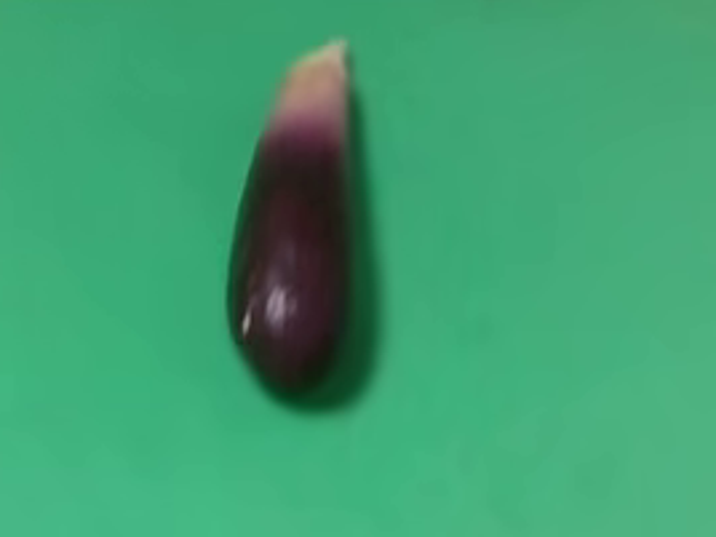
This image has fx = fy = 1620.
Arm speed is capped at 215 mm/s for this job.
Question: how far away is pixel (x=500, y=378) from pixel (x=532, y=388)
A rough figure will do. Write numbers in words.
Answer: one centimetre

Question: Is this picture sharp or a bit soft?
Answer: A bit soft and blurry.

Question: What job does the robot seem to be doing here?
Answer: It isn't clear from one picture, but it may be about to pick up the item on the green surface.

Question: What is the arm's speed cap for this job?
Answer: The arm's speed is capped at 215 mm/s.

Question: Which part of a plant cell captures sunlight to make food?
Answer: The chloroplast.

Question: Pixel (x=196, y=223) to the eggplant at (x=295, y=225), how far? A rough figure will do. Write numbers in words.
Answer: six centimetres

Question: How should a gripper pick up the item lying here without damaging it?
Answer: Close gently around its middle, since the smooth skin could bruise or slip.

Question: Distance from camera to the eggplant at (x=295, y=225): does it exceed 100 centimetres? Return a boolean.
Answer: false

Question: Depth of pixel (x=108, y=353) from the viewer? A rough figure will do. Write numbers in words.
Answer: fifty-six centimetres

